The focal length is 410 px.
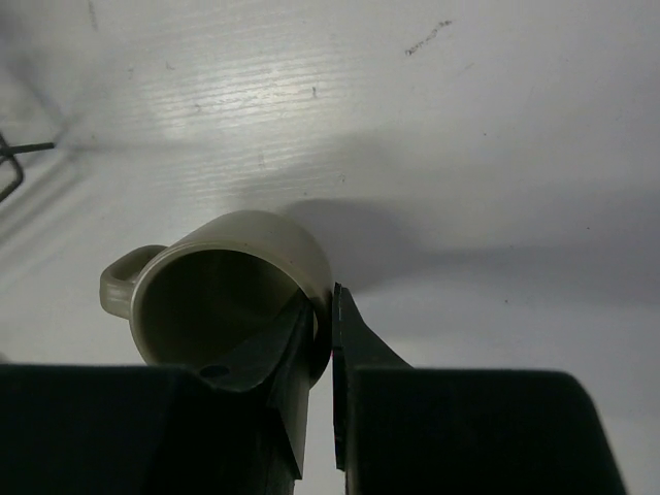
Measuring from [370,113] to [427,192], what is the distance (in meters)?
0.038

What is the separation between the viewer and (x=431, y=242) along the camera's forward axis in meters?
0.171

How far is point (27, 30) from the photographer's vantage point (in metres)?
0.190

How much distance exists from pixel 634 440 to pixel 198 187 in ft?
0.744

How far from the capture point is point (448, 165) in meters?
0.159

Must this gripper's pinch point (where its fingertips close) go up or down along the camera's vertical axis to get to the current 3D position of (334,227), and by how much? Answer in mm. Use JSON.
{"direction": "up", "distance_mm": 27}

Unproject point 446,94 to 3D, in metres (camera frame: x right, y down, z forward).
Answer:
(0.040, -0.056, 0.150)

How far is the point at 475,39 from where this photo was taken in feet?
0.465

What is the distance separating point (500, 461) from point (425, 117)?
143 mm

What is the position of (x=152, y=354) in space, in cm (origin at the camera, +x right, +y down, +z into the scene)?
(-6.3, 3.6, 13.6)

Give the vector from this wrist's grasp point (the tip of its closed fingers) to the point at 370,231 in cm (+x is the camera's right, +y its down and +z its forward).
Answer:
(1.9, -2.5, 2.8)

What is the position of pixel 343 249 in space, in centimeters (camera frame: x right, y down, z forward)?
(0.2, 0.2, 18.3)

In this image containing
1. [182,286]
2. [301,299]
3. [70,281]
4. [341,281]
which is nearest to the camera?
[301,299]

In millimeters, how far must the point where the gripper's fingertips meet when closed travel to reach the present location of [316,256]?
16

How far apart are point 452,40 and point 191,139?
4.65 inches

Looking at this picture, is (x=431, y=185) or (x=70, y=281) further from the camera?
(x=70, y=281)

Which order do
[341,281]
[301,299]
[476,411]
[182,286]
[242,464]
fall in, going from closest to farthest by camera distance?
[476,411], [242,464], [301,299], [182,286], [341,281]

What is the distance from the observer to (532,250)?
16.1 cm

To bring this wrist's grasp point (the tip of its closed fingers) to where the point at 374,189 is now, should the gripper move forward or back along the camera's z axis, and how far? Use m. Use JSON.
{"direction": "forward", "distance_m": 0.021}

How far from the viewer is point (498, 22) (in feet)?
0.453

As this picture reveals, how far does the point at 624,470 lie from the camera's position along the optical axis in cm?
18.2

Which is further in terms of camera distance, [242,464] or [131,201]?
[131,201]

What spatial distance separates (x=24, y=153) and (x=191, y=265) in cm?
13.7

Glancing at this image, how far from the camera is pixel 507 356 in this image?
0.179m

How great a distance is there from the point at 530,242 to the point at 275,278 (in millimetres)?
107

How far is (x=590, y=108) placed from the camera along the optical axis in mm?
139
